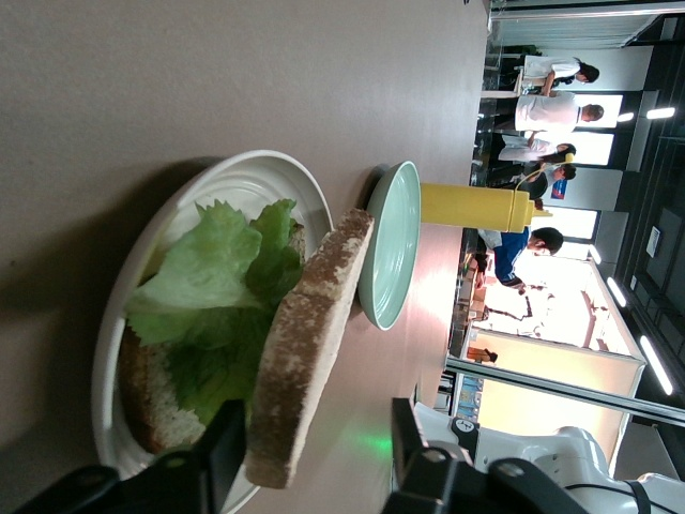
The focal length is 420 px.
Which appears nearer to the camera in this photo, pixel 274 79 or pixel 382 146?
pixel 274 79

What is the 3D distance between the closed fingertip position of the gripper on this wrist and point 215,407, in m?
0.06

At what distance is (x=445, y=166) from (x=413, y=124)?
35.1 centimetres

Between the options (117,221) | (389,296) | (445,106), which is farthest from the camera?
(445,106)

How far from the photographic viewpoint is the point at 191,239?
0.15 m

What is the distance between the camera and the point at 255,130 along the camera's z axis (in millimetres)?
240

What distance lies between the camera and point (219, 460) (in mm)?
128

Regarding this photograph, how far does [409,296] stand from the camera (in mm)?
730

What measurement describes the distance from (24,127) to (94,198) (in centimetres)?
3.2

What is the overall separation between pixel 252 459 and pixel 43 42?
0.16 meters

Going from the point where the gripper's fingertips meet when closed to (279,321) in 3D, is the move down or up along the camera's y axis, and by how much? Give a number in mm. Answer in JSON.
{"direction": "up", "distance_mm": 41}

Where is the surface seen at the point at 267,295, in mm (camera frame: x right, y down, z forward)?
(-36, 15, 189)

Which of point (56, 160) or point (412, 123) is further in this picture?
point (412, 123)

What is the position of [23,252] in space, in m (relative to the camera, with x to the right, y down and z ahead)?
(-0.104, -0.003, 0.132)

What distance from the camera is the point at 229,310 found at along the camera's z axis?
18.2 cm

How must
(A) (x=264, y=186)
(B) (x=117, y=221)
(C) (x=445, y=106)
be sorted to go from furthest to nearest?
(C) (x=445, y=106)
(A) (x=264, y=186)
(B) (x=117, y=221)

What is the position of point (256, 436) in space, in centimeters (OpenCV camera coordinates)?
(-3.2, 6.2, 14.7)

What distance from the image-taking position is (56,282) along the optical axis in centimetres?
14.4

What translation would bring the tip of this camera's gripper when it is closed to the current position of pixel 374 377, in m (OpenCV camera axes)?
(0.050, 0.101, 0.420)

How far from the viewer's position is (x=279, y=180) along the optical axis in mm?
244

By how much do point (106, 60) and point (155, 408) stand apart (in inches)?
5.42

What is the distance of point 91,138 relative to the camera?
148 millimetres

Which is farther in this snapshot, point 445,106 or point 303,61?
point 445,106

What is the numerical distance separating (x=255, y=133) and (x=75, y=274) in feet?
0.42

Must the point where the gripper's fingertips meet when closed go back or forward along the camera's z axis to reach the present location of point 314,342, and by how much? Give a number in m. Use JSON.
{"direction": "back", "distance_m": 0.022}

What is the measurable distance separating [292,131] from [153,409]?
19.0 cm

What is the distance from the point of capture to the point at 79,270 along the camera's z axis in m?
0.15
